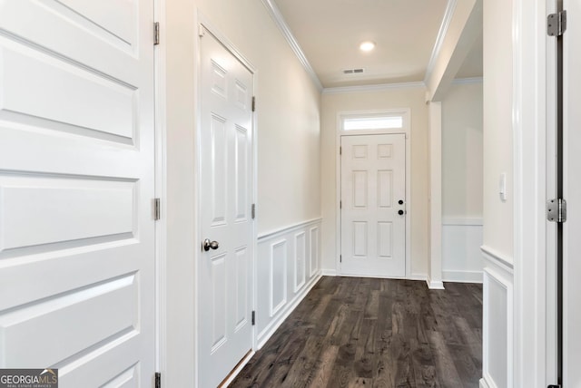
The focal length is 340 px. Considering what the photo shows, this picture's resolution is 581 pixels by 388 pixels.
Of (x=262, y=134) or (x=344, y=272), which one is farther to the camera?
(x=344, y=272)

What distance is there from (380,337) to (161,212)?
2.23 meters

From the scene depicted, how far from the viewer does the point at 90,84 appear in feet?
3.72

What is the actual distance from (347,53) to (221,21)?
2272 mm

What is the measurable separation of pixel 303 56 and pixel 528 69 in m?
2.89

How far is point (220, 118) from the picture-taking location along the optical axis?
2.08m

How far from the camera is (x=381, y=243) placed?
5086 mm

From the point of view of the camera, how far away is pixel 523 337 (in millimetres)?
1457

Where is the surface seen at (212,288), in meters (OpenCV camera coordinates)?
(-0.45, 0.55, 1.98)

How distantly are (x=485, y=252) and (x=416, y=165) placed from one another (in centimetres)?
317

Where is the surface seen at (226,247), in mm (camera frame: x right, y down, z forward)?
(-402, 339, 2152)

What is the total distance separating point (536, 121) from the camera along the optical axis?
1425 millimetres

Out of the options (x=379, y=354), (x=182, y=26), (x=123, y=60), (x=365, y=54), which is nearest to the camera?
(x=123, y=60)

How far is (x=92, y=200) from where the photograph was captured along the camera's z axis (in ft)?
3.75

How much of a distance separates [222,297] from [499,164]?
172cm

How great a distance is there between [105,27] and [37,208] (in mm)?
671

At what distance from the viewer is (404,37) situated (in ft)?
11.7

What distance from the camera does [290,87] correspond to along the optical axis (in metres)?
3.67

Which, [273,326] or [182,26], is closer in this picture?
[182,26]

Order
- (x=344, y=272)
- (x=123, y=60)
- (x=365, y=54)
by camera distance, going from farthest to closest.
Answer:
(x=344, y=272), (x=365, y=54), (x=123, y=60)

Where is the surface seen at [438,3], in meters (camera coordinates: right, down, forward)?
(1.26, -1.62, 2.90)

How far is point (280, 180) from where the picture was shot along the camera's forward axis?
10.6 feet

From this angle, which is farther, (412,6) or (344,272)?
(344,272)
